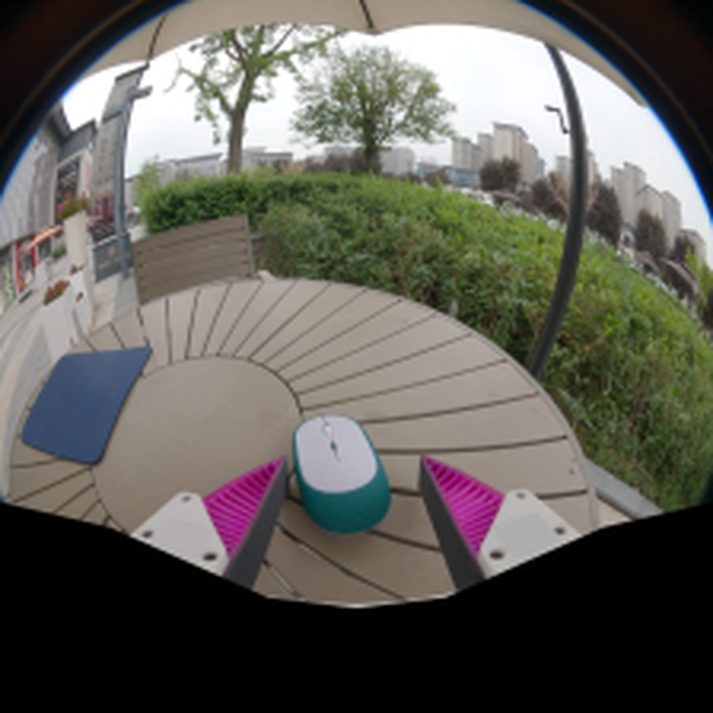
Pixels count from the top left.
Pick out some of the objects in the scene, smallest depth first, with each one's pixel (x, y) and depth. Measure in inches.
teal computer mouse: [342, 479], 6.4 in
black metal pole: [539, 354], 25.8 in

